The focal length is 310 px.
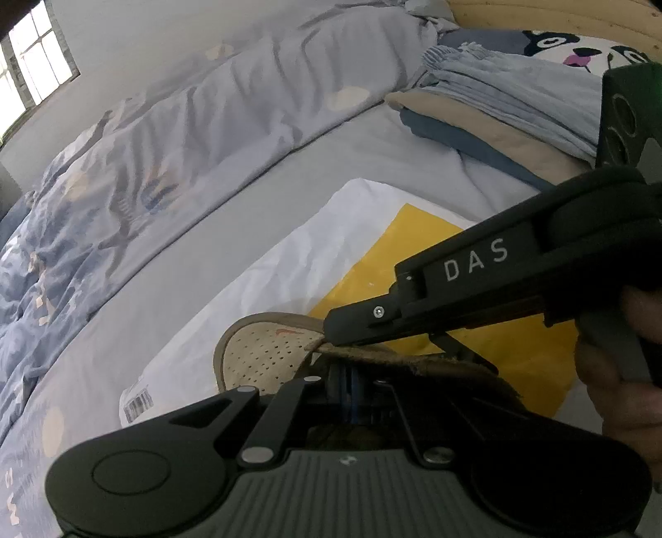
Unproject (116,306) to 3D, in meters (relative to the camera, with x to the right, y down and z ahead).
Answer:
(-0.345, 0.024, 0.366)

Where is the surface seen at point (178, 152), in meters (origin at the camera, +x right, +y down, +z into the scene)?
(-0.371, -0.300, 0.555)

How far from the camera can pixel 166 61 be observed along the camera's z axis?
0.742 m

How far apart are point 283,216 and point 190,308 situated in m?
0.162

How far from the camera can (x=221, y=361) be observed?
19.8cm

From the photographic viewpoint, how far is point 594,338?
0.088 m

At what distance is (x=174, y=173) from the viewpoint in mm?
549

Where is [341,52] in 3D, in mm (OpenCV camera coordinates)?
(-15, -607, 619)

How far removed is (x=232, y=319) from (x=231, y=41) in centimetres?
104.5

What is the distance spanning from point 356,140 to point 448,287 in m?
0.472

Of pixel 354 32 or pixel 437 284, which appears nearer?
pixel 437 284

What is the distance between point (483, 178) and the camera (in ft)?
1.071

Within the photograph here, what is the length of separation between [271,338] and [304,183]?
297 mm

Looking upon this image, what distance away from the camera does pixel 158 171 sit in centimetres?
54.5

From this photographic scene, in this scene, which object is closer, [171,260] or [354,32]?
[171,260]

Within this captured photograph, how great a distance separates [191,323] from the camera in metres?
0.265

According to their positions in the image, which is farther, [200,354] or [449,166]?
[449,166]

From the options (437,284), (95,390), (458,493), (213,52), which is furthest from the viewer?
(213,52)

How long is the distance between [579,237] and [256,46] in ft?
3.139

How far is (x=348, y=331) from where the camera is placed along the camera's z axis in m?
0.144

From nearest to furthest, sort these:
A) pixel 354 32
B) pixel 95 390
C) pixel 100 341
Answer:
1. pixel 95 390
2. pixel 100 341
3. pixel 354 32

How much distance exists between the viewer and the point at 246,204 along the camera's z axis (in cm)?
43.3

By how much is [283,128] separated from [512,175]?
458 millimetres
